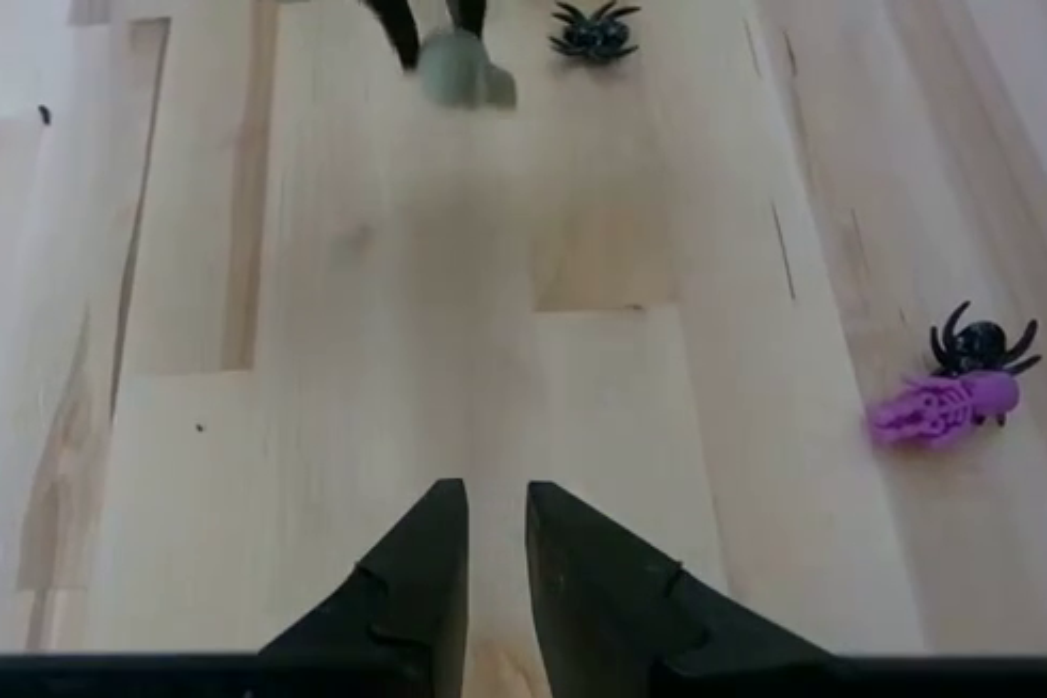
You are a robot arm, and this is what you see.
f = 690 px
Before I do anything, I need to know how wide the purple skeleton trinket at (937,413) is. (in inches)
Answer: 0.7 inches
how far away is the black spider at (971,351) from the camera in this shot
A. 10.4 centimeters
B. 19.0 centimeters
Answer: B
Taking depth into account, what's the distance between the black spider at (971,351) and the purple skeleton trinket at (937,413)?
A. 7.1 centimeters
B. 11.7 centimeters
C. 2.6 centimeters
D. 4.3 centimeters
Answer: C
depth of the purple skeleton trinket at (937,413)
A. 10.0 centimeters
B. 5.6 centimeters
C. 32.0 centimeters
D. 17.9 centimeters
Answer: D
